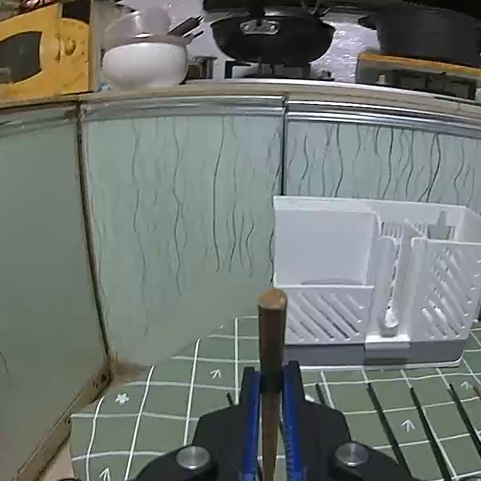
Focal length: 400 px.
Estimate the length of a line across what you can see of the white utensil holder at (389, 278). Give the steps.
Real size ≈ 18.1 cm
Edge pixels: (378, 357), (384, 201)
Size in pixels = sqrt((384 - 378)^2 + (357 - 201)^2) = 156 px
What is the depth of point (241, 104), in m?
0.71
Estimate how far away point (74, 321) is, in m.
0.87
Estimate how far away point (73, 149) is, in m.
0.78
